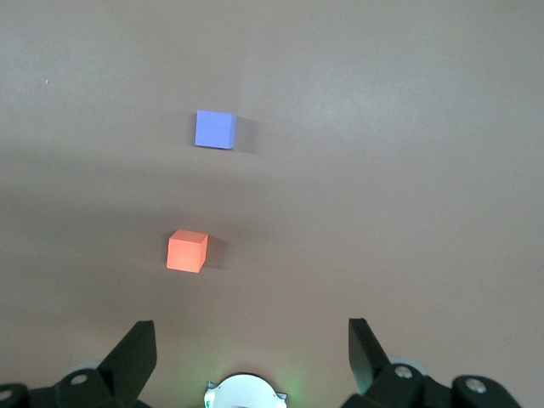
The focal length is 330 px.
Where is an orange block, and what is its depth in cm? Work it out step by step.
Location: (188, 246)
Edge pixels: (183, 271), (190, 231)
Apparent span = sqrt((190 - 183)**2 + (271 - 231)**2) = 41 px
Physical span ~ 7.9 cm
Depth = focal length * physical span / apparent span = 330 * 7.9 / 41 = 63.6 cm
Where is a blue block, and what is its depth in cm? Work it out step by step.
Location: (216, 127)
Edge pixels: (196, 128), (234, 131)
Apparent span = sqrt((234 - 196)**2 + (131 - 128)**2) = 38 px
Physical span ~ 6.5 cm
Depth = focal length * physical span / apparent span = 330 * 6.5 / 38 = 56.4 cm
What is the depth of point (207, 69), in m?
0.599
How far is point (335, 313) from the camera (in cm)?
70.2
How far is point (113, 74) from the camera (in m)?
0.609
